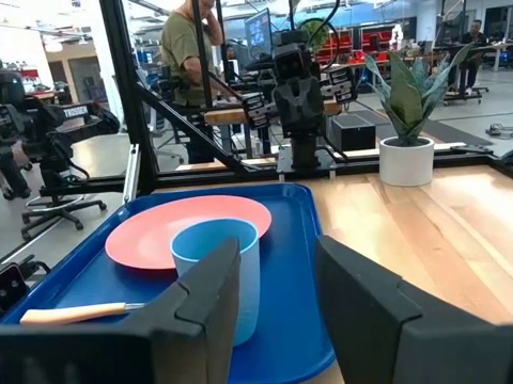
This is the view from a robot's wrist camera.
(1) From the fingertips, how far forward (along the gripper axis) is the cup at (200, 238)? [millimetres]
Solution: The cup at (200, 238) is 207 millimetres ahead.
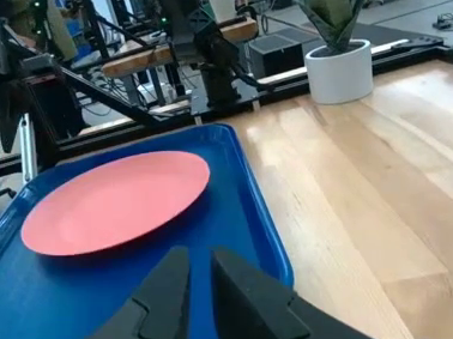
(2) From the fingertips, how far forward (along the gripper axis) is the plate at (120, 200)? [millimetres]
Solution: The plate at (120, 200) is 390 millimetres ahead.
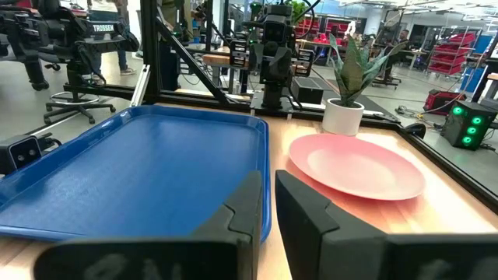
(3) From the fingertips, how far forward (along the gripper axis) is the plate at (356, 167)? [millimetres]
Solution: The plate at (356, 167) is 355 millimetres ahead.
